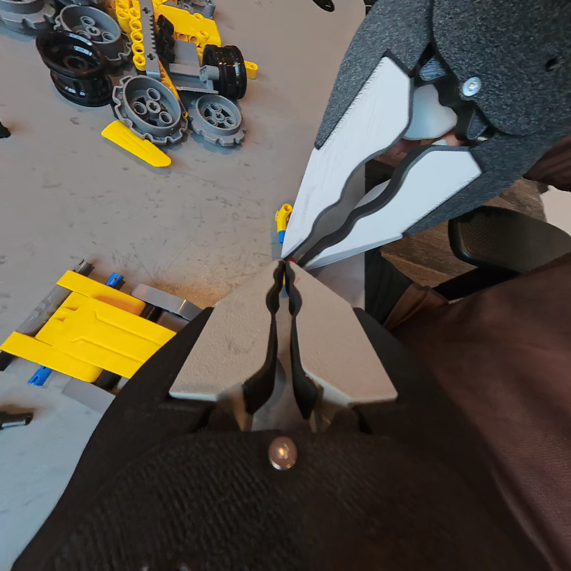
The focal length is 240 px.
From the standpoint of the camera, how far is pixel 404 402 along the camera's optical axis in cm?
6.3

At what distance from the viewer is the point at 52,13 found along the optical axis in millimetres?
147

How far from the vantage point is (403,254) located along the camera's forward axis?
1.21m

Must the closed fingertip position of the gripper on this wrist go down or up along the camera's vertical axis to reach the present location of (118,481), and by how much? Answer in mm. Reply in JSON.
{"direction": "down", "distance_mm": 52}

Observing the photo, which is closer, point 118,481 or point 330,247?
point 118,481

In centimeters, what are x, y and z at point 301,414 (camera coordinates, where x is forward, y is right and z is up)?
(14.2, 1.0, -7.7)

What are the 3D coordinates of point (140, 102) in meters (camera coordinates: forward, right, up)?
(0.151, -0.091, 0.115)

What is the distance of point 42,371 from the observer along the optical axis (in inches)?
3.98

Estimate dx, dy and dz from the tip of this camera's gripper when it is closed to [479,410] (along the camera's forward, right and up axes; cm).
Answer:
(1.5, 13.6, -10.3)

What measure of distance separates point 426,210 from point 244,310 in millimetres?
102

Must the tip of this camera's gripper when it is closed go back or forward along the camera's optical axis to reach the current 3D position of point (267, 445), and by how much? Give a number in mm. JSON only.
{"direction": "back", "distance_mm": 101}

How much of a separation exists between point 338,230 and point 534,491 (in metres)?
0.18

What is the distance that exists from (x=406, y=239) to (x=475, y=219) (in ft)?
3.47

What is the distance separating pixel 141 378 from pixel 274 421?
0.09 meters

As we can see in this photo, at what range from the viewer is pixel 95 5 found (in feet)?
0.50

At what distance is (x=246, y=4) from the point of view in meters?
0.23

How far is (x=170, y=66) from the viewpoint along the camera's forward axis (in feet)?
0.56

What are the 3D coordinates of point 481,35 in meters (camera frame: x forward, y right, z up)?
(0.084, 0.069, 0.088)

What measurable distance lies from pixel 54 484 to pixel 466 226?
1.242 feet

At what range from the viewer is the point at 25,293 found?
0.11 meters

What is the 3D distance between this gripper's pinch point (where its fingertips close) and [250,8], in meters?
0.27

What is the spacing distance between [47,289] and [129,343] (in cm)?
5.3

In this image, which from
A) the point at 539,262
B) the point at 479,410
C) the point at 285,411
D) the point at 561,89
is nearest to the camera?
the point at 561,89

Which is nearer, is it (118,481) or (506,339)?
(118,481)

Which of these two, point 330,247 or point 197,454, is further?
point 330,247

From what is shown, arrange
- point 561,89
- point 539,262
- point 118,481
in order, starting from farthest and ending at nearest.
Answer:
point 539,262 → point 561,89 → point 118,481

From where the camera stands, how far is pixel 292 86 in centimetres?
22.4
